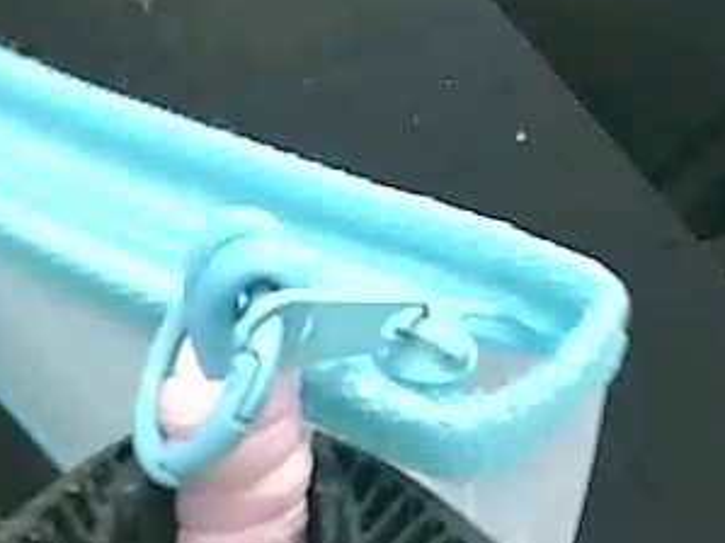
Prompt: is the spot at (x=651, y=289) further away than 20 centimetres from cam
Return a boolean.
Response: true

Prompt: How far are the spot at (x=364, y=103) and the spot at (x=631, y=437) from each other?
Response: 17.6 centimetres

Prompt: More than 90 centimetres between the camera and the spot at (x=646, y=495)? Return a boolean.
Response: false

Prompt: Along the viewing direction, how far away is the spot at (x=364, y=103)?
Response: 47.3 centimetres

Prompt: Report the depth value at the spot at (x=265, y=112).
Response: 44.6 centimetres

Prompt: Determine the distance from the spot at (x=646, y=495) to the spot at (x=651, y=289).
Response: 10.2 centimetres

